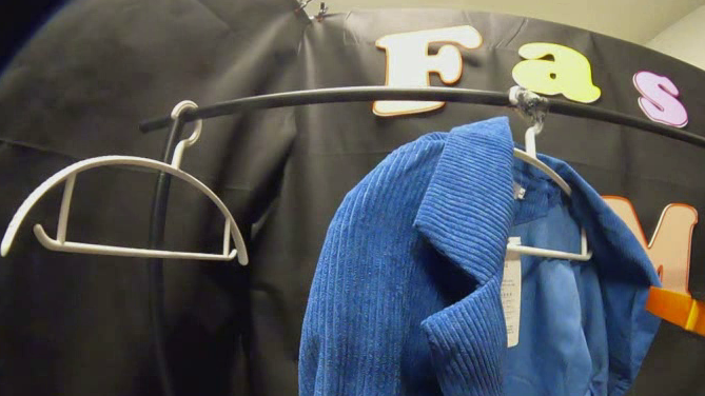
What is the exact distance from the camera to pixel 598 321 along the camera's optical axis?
27.1cm

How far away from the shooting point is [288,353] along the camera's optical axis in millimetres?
610

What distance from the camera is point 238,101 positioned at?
0.33 meters

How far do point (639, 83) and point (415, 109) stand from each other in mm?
633

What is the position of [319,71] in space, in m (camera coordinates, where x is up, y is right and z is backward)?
(0.378, -0.102, -0.827)

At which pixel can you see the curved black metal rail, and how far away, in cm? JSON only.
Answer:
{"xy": [351, 96], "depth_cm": 31.8}

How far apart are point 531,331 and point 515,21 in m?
0.93

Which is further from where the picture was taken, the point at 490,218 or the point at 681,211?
the point at 681,211

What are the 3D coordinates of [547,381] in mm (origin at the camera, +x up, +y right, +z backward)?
(-196, 182, -235)

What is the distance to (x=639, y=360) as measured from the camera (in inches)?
9.00

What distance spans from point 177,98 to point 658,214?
3.155 ft

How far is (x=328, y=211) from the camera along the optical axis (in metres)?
0.71

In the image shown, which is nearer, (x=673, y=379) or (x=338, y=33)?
(x=673, y=379)

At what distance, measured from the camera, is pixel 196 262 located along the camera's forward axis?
1.664 feet

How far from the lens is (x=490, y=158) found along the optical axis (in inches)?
7.40

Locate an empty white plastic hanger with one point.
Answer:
(124, 210)

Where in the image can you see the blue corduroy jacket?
(435, 350)

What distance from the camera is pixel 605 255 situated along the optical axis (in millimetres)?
278

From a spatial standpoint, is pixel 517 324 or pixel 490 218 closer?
pixel 490 218

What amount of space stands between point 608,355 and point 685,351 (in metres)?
0.50
